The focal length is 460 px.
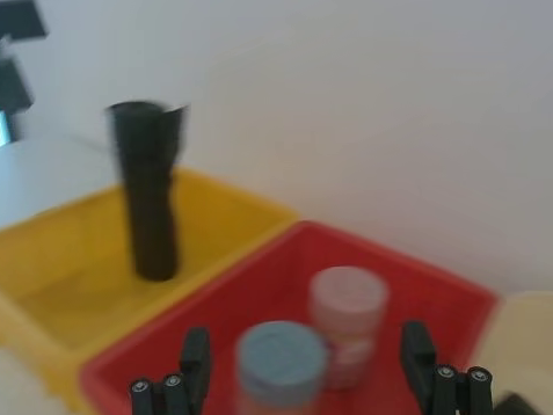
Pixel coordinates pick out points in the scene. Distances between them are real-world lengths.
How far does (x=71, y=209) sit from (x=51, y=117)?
0.430 m

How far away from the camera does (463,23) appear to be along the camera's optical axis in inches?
13.85

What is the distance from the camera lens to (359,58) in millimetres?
409

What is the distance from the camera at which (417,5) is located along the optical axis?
365mm

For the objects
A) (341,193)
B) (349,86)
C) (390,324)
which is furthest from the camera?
(341,193)

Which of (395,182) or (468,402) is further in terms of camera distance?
(395,182)

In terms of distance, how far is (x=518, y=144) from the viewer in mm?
359

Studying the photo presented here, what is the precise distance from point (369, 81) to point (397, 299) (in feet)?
0.633

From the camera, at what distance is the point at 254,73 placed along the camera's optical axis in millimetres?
482

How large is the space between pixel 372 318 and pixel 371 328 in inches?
0.42

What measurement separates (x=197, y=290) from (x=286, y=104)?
233 millimetres

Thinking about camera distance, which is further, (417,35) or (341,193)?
(341,193)

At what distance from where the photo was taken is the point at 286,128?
484 millimetres

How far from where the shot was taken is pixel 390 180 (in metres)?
0.436

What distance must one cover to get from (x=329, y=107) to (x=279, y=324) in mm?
244

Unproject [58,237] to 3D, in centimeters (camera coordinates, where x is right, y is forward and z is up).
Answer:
(-19.5, 41.1, -2.7)

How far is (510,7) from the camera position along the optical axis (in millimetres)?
330

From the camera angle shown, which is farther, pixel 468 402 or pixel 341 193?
pixel 341 193

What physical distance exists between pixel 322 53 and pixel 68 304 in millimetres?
319

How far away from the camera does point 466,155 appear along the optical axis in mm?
385

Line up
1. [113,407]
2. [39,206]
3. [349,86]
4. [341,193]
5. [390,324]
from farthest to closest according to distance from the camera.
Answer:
[39,206]
[341,193]
[349,86]
[390,324]
[113,407]

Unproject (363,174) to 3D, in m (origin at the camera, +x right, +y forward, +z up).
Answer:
(0.085, 0.451, 0.032)

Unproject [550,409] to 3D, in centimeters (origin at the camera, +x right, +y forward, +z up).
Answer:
(20.5, 32.7, -15.1)
